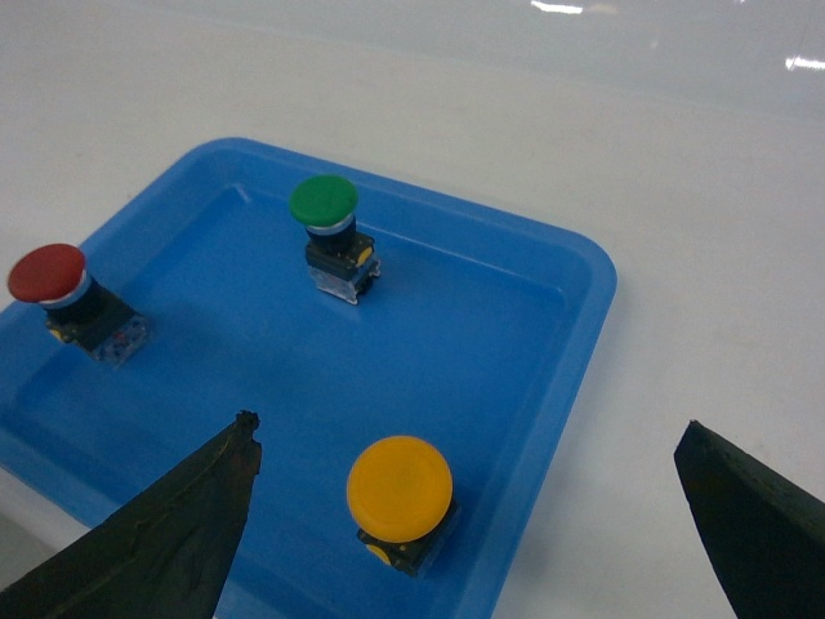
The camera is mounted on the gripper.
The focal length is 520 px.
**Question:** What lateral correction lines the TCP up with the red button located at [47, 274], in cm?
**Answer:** That's 20.7 cm to the left.

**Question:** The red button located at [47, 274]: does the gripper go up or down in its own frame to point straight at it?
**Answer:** In the tool frame, pointing straight at the red button located at [47, 274] requires the gripper to move down.

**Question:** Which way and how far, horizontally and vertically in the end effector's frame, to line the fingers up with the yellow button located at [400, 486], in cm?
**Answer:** It's 1.8 cm to the left and 7.6 cm down in the gripper's frame.

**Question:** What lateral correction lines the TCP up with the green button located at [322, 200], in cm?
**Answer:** That's 6.6 cm to the left.

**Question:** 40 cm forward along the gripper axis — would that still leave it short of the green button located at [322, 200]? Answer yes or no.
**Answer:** No

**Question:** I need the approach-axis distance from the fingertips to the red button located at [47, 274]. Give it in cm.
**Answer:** Around 16.6 cm forward.

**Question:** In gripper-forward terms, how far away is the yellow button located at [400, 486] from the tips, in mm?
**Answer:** 58 mm or so.

